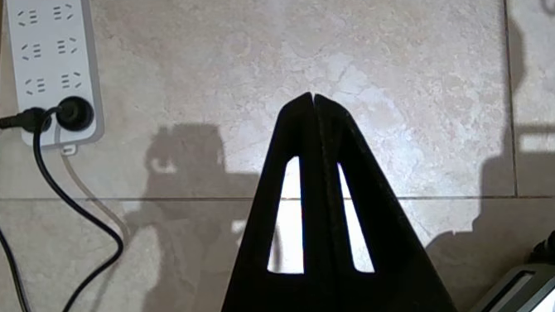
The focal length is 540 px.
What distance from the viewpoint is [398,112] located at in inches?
26.27

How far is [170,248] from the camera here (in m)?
0.645

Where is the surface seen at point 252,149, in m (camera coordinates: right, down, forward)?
(-0.032, -0.008, 0.656)

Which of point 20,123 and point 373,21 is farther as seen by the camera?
point 373,21

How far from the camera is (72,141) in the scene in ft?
2.016

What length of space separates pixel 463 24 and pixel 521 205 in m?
0.236

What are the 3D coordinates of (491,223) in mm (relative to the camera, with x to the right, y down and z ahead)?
(259, 81, 663)

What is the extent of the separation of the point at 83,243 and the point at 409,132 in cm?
41.6

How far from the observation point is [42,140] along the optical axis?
0.620 m

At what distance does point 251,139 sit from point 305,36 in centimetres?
14.6

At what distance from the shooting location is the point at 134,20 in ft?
2.171

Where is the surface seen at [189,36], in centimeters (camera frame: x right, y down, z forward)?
(-11.1, -14.8, 66.3)

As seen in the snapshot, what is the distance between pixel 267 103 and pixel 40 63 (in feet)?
0.890

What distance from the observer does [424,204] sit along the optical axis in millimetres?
661

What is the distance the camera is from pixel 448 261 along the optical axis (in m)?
0.658

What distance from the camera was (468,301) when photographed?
654 mm

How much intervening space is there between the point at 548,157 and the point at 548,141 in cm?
2.0

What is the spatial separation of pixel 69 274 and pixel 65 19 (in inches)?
11.89

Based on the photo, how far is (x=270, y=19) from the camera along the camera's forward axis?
66.9cm

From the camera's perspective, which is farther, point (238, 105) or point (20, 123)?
point (238, 105)
